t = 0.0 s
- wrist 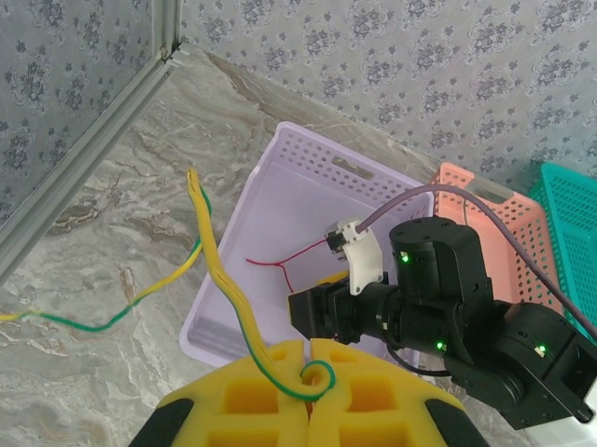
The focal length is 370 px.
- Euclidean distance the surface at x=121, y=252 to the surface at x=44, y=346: 4.9 inches
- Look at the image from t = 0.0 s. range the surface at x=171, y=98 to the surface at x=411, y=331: 19.7 inches
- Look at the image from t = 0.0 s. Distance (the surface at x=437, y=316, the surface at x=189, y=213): 13.5 inches
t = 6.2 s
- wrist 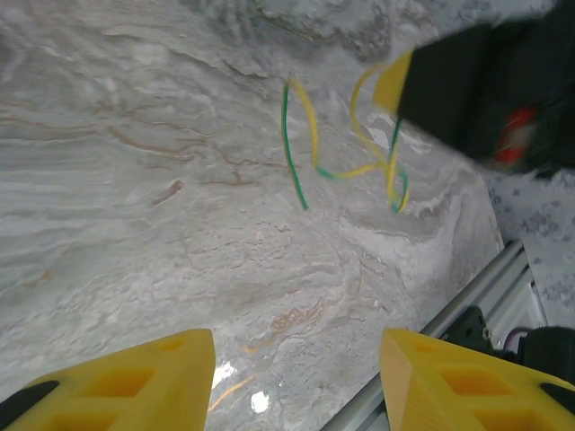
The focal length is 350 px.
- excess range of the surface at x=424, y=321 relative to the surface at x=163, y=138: 5.6 inches
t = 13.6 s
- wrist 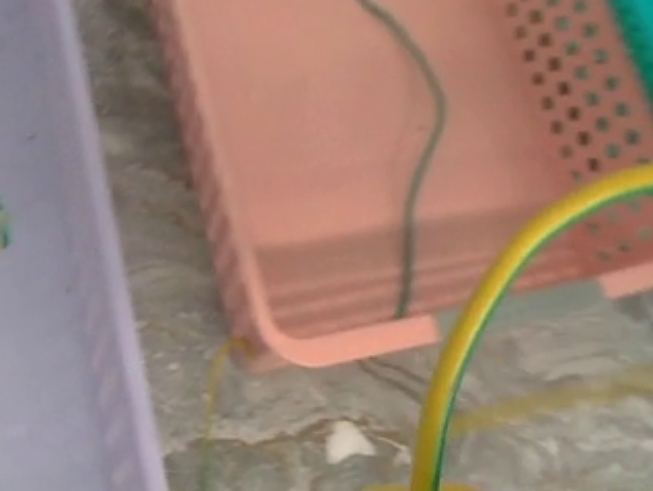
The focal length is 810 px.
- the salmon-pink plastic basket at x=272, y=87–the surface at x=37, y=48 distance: 4.2 inches
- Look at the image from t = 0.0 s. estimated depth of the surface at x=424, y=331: 12.3 inches
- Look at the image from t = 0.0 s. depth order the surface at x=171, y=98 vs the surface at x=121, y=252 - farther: the surface at x=171, y=98
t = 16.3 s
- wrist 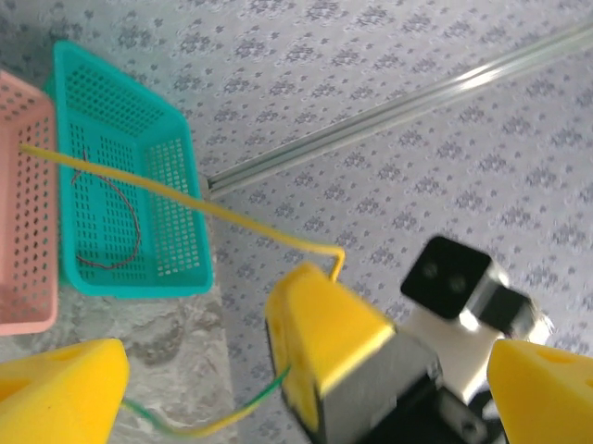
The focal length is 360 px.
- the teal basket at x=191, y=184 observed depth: 25.9 inches
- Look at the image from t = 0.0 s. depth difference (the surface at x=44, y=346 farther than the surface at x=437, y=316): 2.8 inches
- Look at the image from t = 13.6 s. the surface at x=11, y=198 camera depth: 13.8 inches
